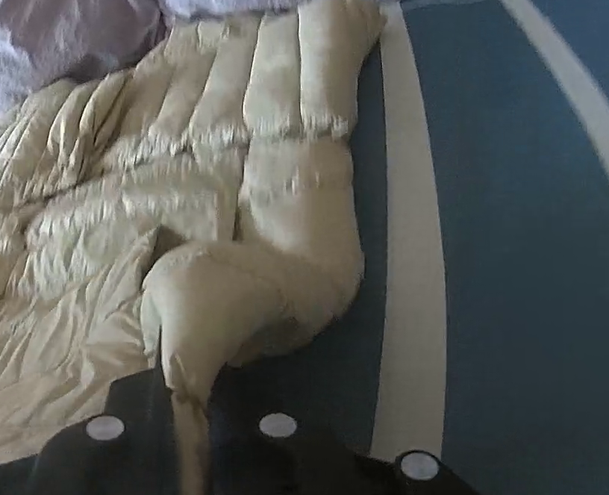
Identify whichever of point 33,335 and point 189,94 lies farther from the camera.
a: point 189,94
b: point 33,335
Answer: a
Point 33,335 from point 564,89, distance?
a: 0.367 metres
b: 1.439 metres
c: 0.726 metres
d: 2.851 metres
Answer: a
is the camera less than 0.47 metres away from point 254,181
a: No
b: Yes
Answer: b
what's the real distance point 525,111 to point 189,94
a: 0.250 metres
b: 0.058 metres
c: 0.094 metres
d: 0.154 metres
Answer: a
Does the camera see point 436,347 from a shorter distance than point 525,111?
a: No
b: Yes
Answer: b
